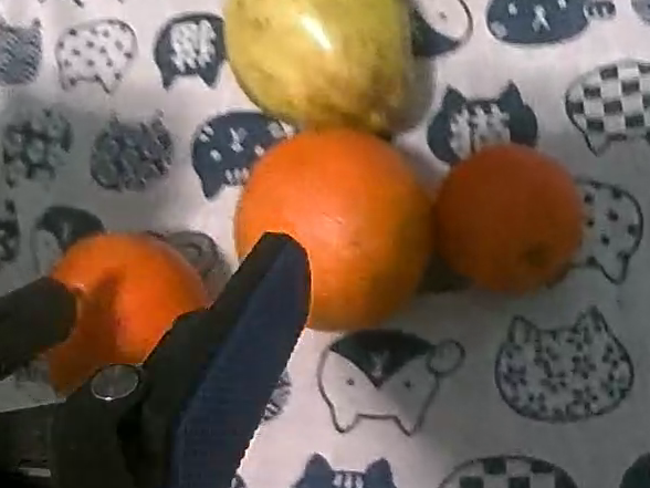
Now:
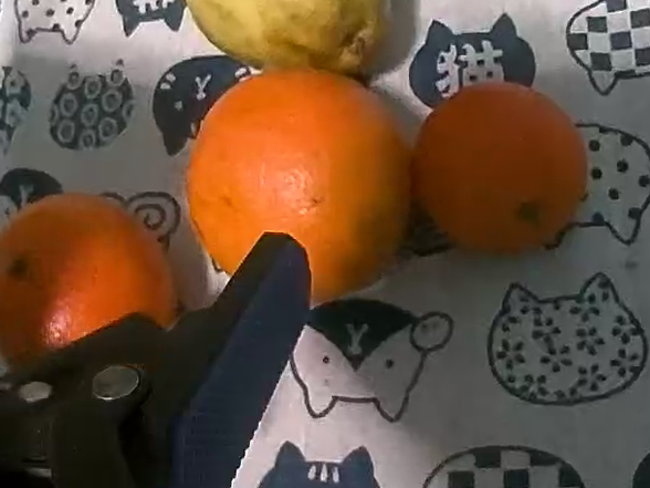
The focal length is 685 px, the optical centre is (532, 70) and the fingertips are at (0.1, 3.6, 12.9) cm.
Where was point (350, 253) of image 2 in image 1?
[376, 290]
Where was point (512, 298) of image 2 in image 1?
[516, 329]
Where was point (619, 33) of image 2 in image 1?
[611, 101]
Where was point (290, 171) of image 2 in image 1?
[324, 217]
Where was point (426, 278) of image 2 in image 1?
[441, 311]
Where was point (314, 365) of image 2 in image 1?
[340, 386]
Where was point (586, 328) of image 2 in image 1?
[580, 355]
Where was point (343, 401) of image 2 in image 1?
[366, 417]
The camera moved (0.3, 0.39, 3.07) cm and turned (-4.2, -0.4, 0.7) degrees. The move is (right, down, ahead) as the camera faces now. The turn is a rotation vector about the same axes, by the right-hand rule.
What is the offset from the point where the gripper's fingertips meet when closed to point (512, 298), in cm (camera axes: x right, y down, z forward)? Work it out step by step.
Match in image 1: (516, 329)
Lens distortion: too large to triangulate
Estimated depth ≈ 18.2 cm
Right of the camera ≈ -0.5 cm
Down from the camera ≈ 6.3 cm
From the fingertips = (right, down, depth) - fingertips = (-0.5, 6.3, 18.2) - (0.1, 3.6, 12.9) = (-0.6, 2.7, 5.3) cm
Between the fingers? no
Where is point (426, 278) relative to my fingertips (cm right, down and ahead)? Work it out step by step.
Match in image 1: (441, 311)
Lens distortion: small
Without the rotation = (441, 311) rotated by (4.2, 0.4, -0.7) degrees = (450, 257)
Parallax in x = 450 - 426 = 24 px
Pixels from centre = 450 - 532 = -82 px
Depth = (focal length * move right - pixels from centre * move ahead) / parallax = (685 * 0.3 - (-82) * 3.07) / 24 = (205.5 - (-251.74)) / 24 = 457.24 / 24 = 19.1 cm
Right of the camera ≈ -3.1 cm
Down from the camera ≈ 6.0 cm
From the fingertips = (right, down, depth) - fingertips = (-3.1, 6.0, 19.1) - (0.1, 3.6, 12.9) = (-3.2, 2.4, 6.2) cm
Between the fingers? no
